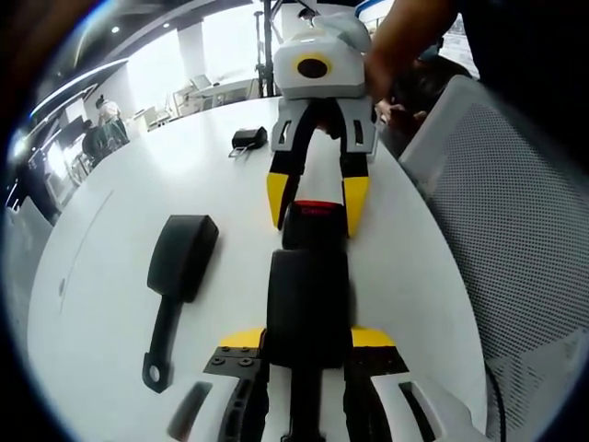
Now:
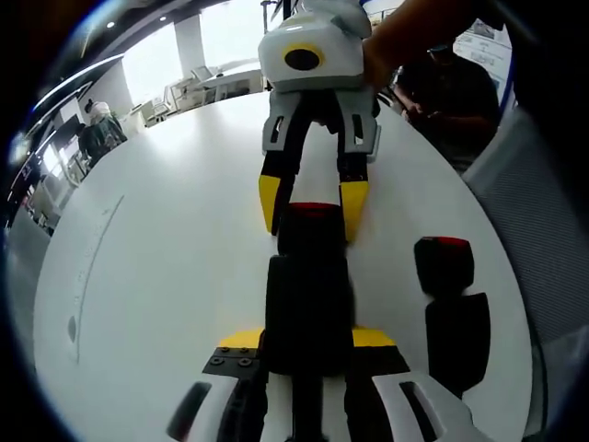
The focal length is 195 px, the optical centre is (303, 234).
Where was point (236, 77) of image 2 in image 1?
[233, 87]
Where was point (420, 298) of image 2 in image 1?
hidden
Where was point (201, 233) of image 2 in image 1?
[148, 209]
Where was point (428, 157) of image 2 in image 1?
hidden
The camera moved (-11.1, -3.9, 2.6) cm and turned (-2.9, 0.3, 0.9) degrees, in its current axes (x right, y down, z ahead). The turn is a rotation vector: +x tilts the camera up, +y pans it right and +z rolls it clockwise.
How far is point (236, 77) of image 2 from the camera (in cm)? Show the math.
Match in image 1: (233, 87)
Lens distortion: too large to triangulate
Depth ≈ 137.0 cm
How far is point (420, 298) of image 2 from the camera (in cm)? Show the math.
Match in image 1: hidden, so can't triangulate
Depth ≈ 13.2 cm
